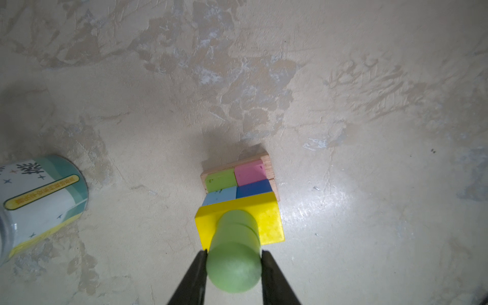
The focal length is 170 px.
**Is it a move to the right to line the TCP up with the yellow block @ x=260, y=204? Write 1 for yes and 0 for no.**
1

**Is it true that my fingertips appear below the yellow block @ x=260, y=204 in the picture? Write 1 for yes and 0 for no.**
1

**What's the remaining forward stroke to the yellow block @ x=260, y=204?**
2.8 centimetres

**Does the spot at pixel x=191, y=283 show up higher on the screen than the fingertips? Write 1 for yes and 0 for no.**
0

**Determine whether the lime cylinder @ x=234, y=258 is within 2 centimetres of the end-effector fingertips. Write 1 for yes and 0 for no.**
1

